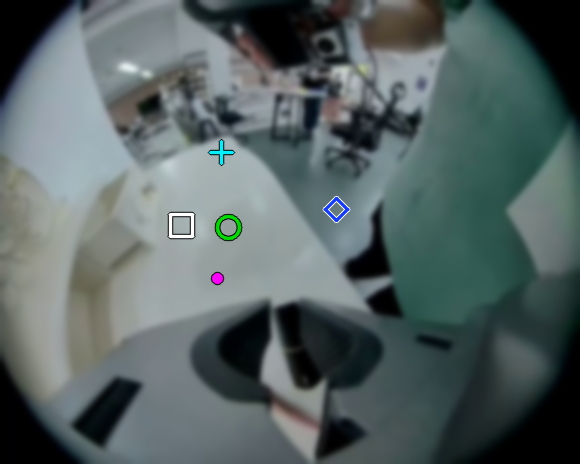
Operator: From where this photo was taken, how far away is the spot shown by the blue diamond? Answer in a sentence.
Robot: The depth of the spot shown by the blue diamond is 128.7 cm.
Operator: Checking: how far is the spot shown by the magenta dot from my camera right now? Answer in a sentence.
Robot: Seen from the camera, the spot shown by the magenta dot lies at a depth of 14.9 cm.
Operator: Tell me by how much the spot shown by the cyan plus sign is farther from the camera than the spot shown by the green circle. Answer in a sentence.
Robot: Along the optical axis, the spot shown by the cyan plus sign is offset behind the spot shown by the green circle by 9.9 cm.
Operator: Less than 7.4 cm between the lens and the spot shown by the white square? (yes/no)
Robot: no
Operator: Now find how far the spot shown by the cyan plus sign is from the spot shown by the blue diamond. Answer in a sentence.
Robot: The vector from the spot shown by the blue diamond to the spot shown by the cyan plus sign has a length of 118.6 cm.
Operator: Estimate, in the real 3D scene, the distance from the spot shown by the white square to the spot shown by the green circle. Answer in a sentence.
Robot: The spot shown by the green circle lies at a distance from the spot shown by the white square of about 8.3 cm.
